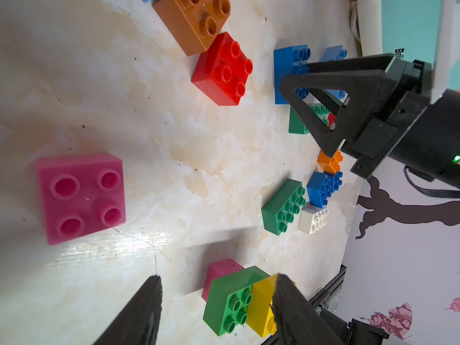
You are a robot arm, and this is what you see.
**Question:** Operator question: how far should I jog the arm left/right and up/down to center on the pink brick at (x=80, y=197)? (in centimetres) Digits only. Count right and up as positive.
**Answer:** -5.6, +4.1

**Question:** Report the distance the pink brick at (x=80, y=197) lies ahead of the fingertips along the gripper's heading. (in centimetres) Digits only.
**Answer:** 0.9

